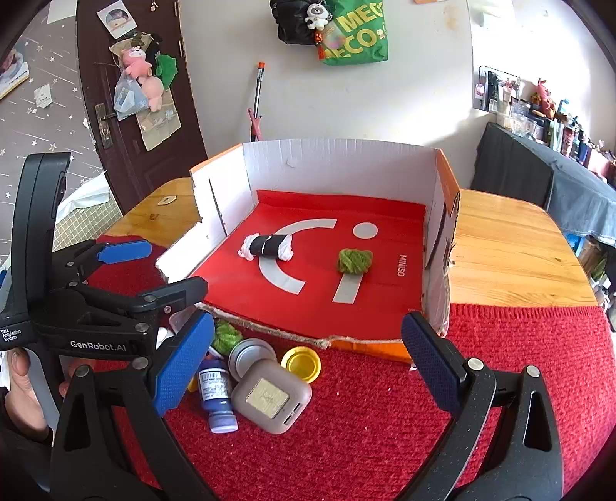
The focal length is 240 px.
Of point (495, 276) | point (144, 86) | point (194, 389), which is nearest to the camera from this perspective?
point (194, 389)

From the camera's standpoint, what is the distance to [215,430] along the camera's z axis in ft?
0.405

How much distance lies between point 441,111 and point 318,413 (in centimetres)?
134.3

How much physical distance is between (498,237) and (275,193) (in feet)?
1.160

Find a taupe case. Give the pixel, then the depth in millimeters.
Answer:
[272,396], 137 millimeters

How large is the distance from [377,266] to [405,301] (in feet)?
0.188

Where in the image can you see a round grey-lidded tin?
(251, 357)

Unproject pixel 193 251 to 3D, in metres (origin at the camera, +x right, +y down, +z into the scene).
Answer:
(-0.143, 0.007, 0.279)

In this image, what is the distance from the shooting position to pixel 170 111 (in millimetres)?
1160

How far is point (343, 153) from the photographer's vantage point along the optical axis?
0.292 metres

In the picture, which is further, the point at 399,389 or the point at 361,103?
the point at 361,103

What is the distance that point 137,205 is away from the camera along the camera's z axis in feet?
1.684

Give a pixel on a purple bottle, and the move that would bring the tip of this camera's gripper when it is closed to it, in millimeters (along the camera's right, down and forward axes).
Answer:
(216,393), offset (-66, 72, 12)

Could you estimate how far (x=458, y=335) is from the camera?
0.173 m

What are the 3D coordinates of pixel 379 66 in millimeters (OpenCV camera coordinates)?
(373, -906, 911)

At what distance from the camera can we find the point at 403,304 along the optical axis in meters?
0.202

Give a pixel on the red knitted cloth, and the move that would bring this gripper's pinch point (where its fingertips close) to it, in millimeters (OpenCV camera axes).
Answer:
[385, 424], offset (57, 93, 0)

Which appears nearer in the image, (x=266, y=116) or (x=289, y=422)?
(x=289, y=422)

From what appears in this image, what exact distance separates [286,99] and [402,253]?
1.284m

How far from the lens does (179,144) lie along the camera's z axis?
1.349 m

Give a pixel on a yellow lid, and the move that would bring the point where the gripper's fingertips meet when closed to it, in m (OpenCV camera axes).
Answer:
(301, 364), offset (-0.005, 0.059, 0.045)

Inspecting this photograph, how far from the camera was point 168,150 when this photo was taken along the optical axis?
1276 millimetres
